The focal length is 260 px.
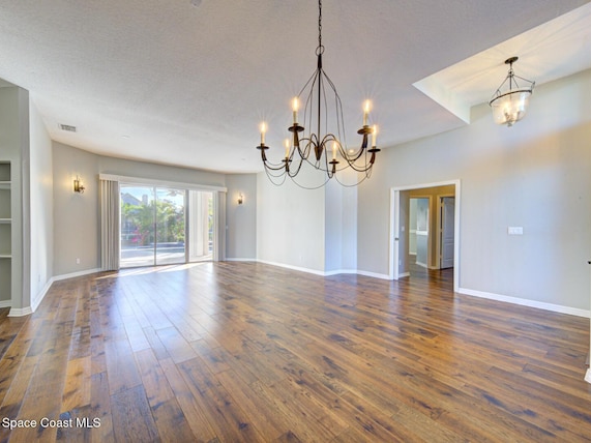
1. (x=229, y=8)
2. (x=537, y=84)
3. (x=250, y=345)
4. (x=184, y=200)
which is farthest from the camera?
(x=184, y=200)

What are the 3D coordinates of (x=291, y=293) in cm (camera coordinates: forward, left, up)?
(444, 7, -124)

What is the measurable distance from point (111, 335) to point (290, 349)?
1.91 metres

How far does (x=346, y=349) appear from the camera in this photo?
2487mm

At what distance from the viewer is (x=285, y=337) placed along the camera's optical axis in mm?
2722

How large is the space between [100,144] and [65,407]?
5154 millimetres

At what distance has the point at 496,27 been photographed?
6.89 ft

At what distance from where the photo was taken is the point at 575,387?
195 cm

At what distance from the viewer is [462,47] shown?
7.62ft

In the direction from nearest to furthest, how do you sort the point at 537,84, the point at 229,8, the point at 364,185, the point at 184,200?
the point at 229,8
the point at 537,84
the point at 364,185
the point at 184,200

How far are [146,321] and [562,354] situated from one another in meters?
4.33

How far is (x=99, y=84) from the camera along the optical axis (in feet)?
9.53

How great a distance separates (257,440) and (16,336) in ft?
9.64

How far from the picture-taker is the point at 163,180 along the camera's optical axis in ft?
22.6

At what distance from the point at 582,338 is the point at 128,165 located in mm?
8477

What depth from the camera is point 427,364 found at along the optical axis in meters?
2.23

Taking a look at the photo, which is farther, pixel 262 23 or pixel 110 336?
pixel 110 336

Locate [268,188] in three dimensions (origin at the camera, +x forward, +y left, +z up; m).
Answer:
(7.57, 0.79, 0.95)

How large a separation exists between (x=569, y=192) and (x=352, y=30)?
359 centimetres

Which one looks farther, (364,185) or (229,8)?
(364,185)

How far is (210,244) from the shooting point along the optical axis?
802cm

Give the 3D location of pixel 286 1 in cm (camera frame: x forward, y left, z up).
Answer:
(183, 7, 155)

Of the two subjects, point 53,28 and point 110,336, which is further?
point 110,336
